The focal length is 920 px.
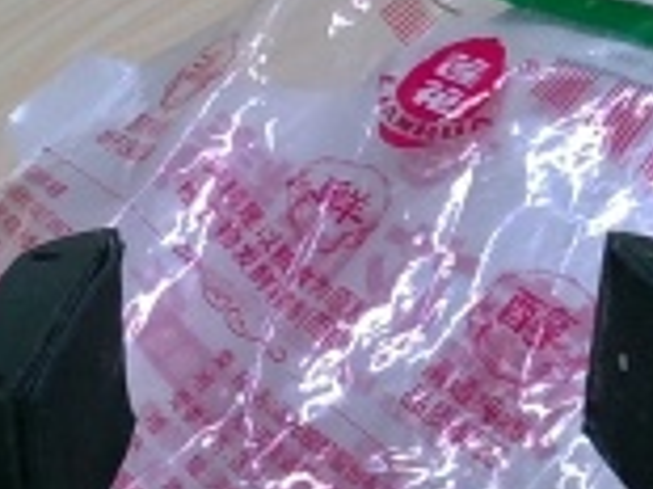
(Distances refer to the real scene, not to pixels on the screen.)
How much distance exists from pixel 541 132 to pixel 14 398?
4.46 inches

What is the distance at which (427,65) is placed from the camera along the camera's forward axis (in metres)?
0.178

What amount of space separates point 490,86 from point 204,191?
0.184ft

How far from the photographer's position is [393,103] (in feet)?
0.573

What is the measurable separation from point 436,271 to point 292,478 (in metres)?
0.041

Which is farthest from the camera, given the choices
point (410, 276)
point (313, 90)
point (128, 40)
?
point (128, 40)

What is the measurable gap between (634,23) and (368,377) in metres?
0.082

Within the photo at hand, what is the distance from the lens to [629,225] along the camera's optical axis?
0.146m

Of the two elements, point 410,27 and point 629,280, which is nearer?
point 629,280

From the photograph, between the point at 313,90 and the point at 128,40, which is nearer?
the point at 313,90

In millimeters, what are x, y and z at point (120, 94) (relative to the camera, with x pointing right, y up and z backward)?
(-43, 31, -190)

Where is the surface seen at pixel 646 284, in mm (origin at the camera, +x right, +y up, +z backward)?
(32, -4, -94)

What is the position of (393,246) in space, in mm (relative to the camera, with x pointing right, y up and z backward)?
(11, 0, -157)

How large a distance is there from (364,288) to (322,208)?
19 mm

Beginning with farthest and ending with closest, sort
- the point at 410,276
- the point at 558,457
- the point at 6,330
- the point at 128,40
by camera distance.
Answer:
1. the point at 128,40
2. the point at 410,276
3. the point at 558,457
4. the point at 6,330

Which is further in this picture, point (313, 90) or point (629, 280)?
point (313, 90)

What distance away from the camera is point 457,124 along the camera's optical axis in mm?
168

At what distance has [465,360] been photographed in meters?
0.143

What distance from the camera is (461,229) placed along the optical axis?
0.155m

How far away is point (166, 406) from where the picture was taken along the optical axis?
147 millimetres

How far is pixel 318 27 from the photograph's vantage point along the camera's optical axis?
17.7 cm

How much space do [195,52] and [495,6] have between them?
0.196 ft

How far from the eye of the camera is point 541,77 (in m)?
0.168
